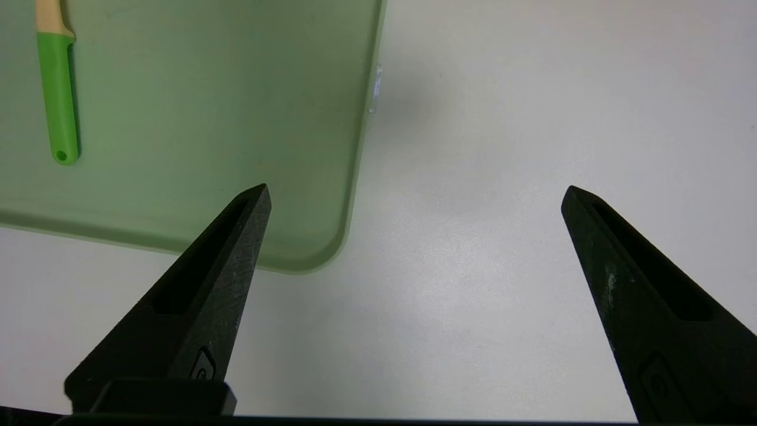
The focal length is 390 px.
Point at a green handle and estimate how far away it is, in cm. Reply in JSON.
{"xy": [54, 43], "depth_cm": 22.2}
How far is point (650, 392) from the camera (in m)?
0.07
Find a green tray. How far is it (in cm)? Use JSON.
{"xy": [225, 84], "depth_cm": 24.0}
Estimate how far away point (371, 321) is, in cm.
27.0
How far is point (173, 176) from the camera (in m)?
0.25
